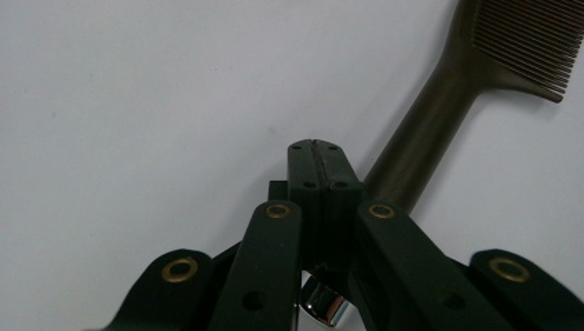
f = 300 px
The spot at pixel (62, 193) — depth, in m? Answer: 0.128 m.
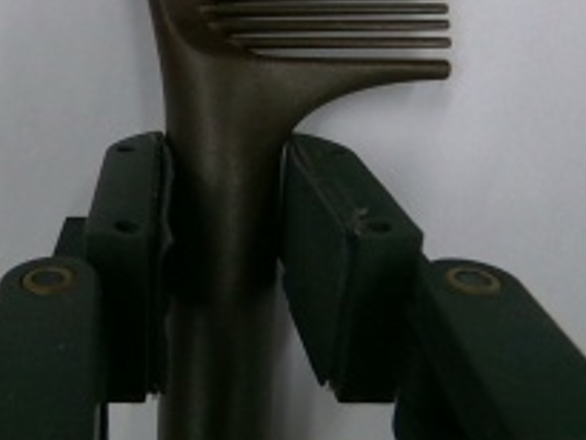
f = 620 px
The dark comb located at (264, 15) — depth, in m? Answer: 0.091 m.
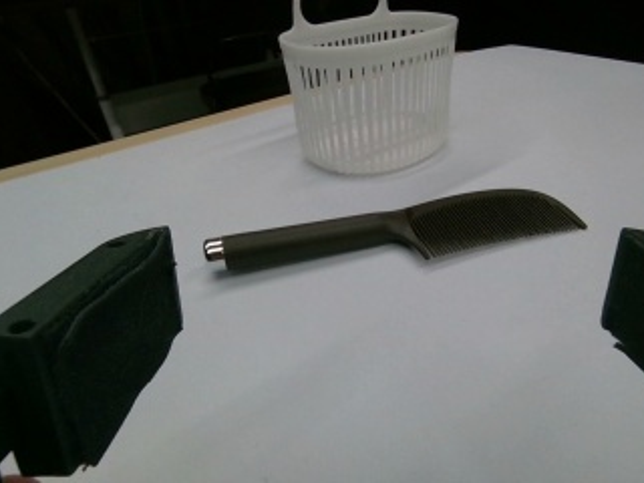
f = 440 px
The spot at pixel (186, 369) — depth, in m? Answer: 0.190 m.
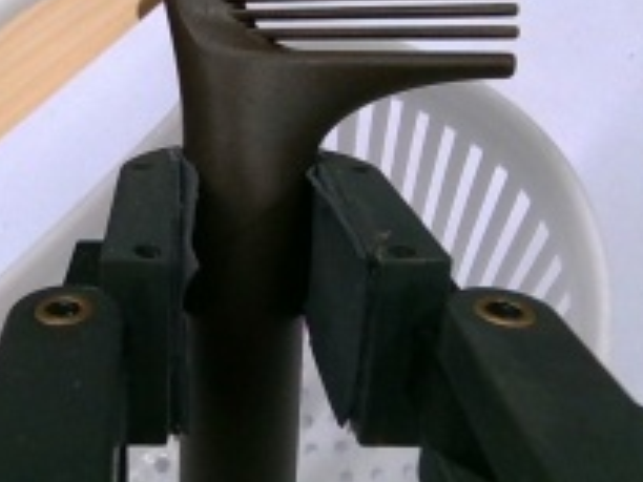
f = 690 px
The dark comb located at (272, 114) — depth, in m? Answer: 0.096 m.
